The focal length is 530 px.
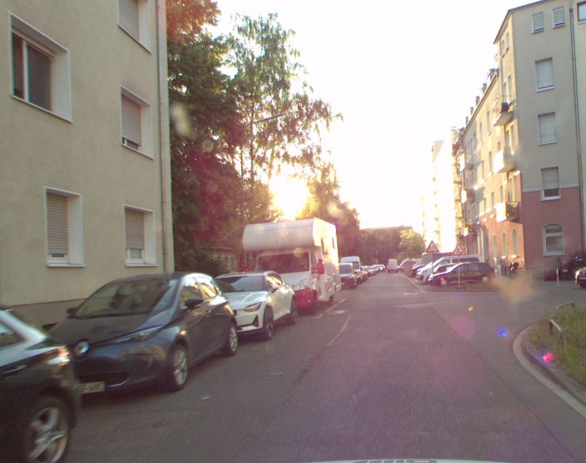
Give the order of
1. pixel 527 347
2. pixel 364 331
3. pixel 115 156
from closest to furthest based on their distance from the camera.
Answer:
pixel 527 347 < pixel 364 331 < pixel 115 156

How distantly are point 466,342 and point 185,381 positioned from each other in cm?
524

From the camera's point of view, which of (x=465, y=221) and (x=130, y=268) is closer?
(x=130, y=268)

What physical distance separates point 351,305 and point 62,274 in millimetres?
11139

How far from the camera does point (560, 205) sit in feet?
101

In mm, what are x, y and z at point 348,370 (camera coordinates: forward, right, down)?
(7632, 867, 2020)

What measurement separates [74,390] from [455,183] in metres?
57.6

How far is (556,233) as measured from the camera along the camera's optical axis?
117 feet

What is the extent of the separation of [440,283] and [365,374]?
24.6m

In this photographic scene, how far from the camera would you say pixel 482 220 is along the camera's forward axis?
47768 millimetres

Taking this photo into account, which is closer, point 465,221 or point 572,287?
point 572,287

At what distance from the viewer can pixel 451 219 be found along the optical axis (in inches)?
2344

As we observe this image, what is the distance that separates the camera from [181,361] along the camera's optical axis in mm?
7249

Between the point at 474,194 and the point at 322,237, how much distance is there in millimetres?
37137

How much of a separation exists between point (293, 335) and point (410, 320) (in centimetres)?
349

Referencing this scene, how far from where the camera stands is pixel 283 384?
7162 millimetres

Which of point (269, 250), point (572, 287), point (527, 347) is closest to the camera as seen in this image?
point (527, 347)

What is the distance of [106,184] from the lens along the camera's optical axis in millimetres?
13961

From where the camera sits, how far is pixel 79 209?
42.1 feet

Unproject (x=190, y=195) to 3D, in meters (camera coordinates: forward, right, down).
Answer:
(23.27, -3.99, -1.44)

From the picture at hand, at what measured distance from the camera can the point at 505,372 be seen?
6.82m

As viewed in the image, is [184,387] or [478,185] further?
[478,185]

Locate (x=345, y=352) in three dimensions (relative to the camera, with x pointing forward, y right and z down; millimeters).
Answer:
(9242, 994, 2129)
